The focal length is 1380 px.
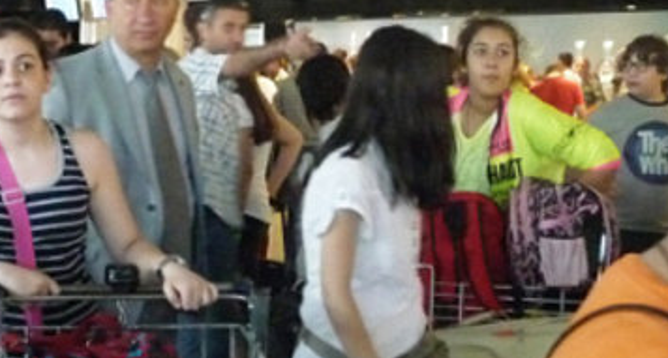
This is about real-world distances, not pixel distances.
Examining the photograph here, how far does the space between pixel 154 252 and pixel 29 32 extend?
1.80 feet

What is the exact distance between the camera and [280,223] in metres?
7.92

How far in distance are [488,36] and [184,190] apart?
3.86 feet

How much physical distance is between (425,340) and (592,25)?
44.2 feet

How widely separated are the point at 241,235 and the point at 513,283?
1.87 meters

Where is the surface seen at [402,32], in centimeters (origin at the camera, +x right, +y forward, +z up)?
(15, 296, 31)

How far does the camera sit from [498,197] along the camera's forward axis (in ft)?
14.0

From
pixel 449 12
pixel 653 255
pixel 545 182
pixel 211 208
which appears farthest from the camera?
pixel 449 12

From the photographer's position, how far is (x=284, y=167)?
645 cm

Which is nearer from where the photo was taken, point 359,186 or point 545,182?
point 359,186

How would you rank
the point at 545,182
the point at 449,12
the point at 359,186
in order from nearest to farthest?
the point at 359,186 → the point at 545,182 → the point at 449,12

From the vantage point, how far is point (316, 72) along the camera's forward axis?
6481 mm

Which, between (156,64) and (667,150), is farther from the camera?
(667,150)

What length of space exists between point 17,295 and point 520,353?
6.19 feet

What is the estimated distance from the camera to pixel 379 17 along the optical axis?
19.0 metres

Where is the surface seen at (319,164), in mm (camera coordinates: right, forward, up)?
(-30, 2939, 32)

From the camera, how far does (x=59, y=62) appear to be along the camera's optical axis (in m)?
3.79

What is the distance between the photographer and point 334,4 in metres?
19.7

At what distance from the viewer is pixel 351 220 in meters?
2.79

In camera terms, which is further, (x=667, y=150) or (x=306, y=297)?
(x=667, y=150)

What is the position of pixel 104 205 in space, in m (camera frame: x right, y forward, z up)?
(-0.50, 3.01, -0.06)

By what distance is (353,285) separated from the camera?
2.87 metres

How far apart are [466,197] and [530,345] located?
1.59ft
